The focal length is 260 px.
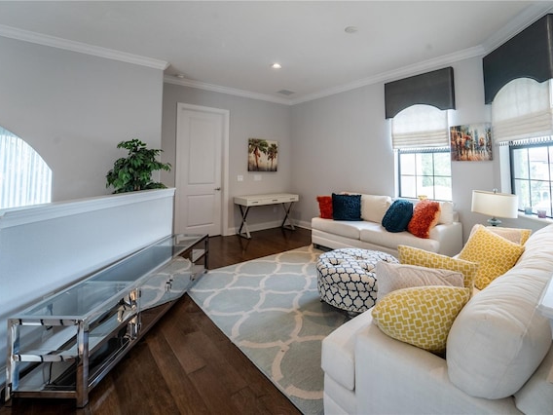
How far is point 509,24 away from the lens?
2.62 metres

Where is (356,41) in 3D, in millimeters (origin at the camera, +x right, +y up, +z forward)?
(977, 2002, 3080)

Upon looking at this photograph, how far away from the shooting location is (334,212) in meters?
4.20

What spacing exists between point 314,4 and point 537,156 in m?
2.83

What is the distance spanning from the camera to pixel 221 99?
16.3 ft

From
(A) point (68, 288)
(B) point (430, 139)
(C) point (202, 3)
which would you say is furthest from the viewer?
(B) point (430, 139)

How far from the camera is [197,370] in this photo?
5.56ft

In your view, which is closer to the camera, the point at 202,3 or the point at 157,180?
the point at 202,3

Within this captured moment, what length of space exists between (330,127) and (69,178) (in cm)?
420

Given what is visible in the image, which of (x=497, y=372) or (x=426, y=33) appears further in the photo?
(x=426, y=33)

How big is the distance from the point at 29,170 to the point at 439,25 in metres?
4.87

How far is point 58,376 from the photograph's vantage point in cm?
163

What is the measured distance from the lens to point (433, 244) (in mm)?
2926

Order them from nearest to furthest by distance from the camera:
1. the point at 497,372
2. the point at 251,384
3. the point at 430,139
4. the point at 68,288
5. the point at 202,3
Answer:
the point at 497,372, the point at 251,384, the point at 68,288, the point at 202,3, the point at 430,139

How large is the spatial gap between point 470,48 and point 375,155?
182 cm

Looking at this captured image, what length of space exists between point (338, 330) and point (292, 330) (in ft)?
2.92

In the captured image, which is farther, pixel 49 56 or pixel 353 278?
pixel 49 56

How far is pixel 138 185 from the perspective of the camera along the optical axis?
10.5 ft

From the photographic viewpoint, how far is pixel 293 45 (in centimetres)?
322

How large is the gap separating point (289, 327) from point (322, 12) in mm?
2948

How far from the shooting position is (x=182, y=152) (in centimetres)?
464

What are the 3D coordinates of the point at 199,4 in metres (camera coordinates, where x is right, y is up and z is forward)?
(-0.72, 1.91, 2.48)

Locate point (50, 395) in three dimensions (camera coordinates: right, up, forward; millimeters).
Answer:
(-1231, -1024, 1483)
